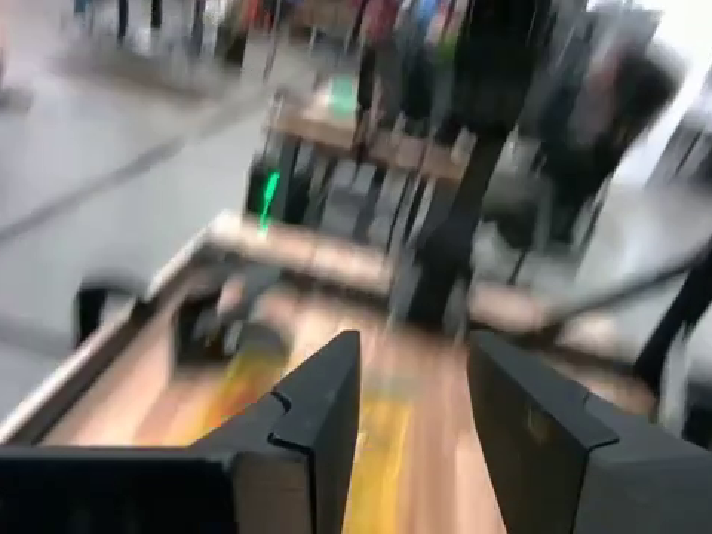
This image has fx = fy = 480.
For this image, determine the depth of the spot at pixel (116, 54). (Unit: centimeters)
Approx. 545.2 cm
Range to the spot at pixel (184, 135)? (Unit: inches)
Approx. 153.8 in
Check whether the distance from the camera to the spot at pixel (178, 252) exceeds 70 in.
Yes
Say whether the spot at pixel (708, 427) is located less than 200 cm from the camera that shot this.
Yes
